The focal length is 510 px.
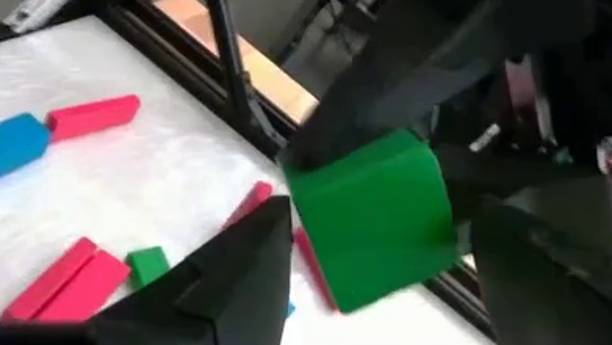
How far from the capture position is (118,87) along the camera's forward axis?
0.545 metres

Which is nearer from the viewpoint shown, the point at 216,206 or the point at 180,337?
the point at 180,337

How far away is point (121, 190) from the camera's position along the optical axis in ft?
1.523

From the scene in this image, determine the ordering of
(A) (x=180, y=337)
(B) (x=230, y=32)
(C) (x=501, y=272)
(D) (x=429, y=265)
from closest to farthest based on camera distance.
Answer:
(A) (x=180, y=337), (C) (x=501, y=272), (D) (x=429, y=265), (B) (x=230, y=32)

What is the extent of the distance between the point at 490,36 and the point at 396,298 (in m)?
0.491

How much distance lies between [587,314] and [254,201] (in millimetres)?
405

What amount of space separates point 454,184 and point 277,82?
587 mm

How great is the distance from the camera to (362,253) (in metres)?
0.110

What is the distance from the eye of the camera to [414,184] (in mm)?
107

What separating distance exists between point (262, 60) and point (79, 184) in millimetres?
361

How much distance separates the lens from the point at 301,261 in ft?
1.735

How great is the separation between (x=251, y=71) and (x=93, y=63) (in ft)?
0.707

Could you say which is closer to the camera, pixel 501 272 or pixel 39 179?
pixel 501 272

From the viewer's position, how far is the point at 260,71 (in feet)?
2.330

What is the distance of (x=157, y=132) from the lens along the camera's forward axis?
1.752ft

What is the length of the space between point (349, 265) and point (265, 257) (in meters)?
0.032

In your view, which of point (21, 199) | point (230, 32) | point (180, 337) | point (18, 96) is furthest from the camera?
point (230, 32)

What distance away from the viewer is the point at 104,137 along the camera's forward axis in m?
0.491

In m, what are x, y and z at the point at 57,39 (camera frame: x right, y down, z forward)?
(-0.264, -0.141, 0.541)

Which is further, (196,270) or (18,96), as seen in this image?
(18,96)

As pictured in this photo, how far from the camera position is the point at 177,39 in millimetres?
628

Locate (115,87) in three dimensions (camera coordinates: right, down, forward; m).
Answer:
(-0.202, -0.091, 0.542)

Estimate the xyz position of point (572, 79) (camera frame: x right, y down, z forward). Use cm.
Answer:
(7.8, -2.7, 14.4)
